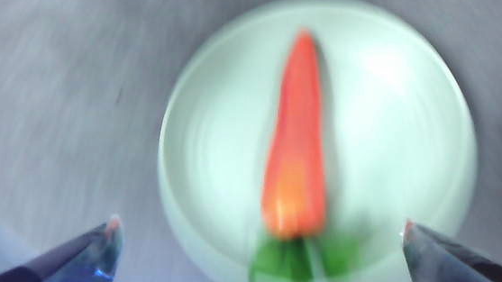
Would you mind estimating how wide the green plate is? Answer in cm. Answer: Roughly 21.1 cm
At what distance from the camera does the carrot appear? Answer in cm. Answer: Roughly 23.8 cm
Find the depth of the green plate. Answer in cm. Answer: Roughly 26.6 cm
